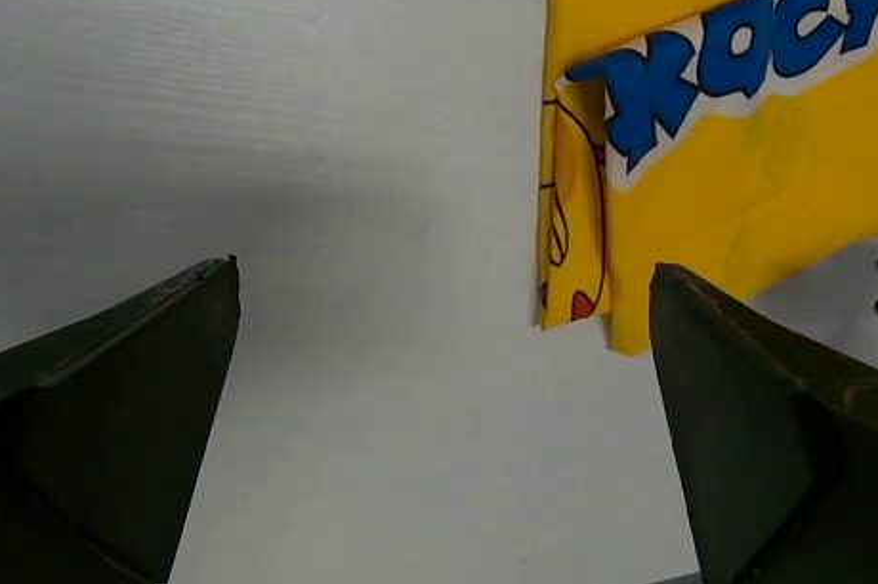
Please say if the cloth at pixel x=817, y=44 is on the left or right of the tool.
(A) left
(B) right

B

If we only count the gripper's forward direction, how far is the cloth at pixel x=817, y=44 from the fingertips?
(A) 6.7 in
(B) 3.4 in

A

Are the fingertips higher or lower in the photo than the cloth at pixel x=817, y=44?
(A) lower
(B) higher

A

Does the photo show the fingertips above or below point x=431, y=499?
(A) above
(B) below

A

